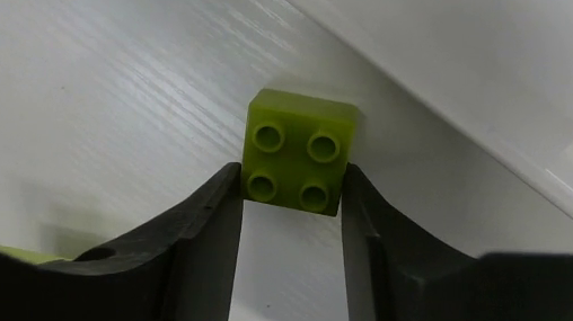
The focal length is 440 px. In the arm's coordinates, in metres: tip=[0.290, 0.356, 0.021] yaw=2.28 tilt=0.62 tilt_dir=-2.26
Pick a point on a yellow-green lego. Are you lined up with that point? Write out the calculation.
Yellow-green lego: pixel (297, 142)
Where the gripper would land, going straight down: (291, 174)
Error right in the picture ≈ 0.005 m
Error up in the picture ≈ 0.017 m
Picture right, in the arm's axes = (cos(yaw), sin(yaw)) = (cos(2.28), sin(2.28)) = (-0.651, 0.759)
Picture up, in the arm's axes = (-sin(yaw), cos(yaw)) = (-0.759, -0.651)
Move = error right * picture right + error up * picture up = 0.005 * (-0.651, 0.759) + 0.017 * (-0.759, -0.651) = (-0.016, -0.007) m
Goal = tip + move = (0.290, 0.356) + (-0.016, -0.007) = (0.274, 0.349) m
Distance to move = sqrt((-0.016)^2 + (-0.007)^2) = 0.017 m
Lined up (within 0.02 m)? 0.017 < 0.02, so yes
